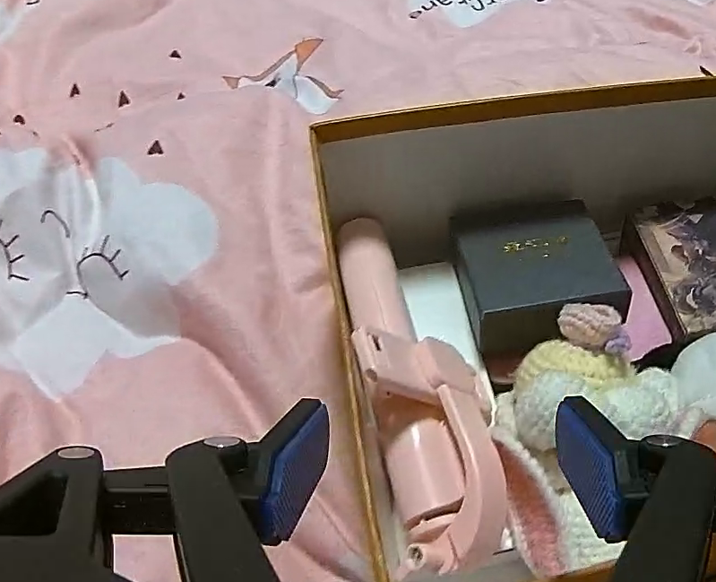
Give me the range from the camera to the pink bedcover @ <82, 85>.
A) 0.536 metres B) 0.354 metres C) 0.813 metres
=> A
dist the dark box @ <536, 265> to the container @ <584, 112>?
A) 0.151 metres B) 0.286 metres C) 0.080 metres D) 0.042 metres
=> C
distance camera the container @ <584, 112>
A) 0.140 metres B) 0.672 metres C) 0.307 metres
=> C
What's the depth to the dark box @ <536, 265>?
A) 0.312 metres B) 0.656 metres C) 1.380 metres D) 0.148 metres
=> A
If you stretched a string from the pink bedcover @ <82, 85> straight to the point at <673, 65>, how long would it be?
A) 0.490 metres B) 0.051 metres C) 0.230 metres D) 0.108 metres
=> A
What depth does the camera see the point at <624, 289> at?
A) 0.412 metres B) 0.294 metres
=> B
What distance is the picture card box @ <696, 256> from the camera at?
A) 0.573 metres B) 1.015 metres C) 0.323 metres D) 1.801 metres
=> C
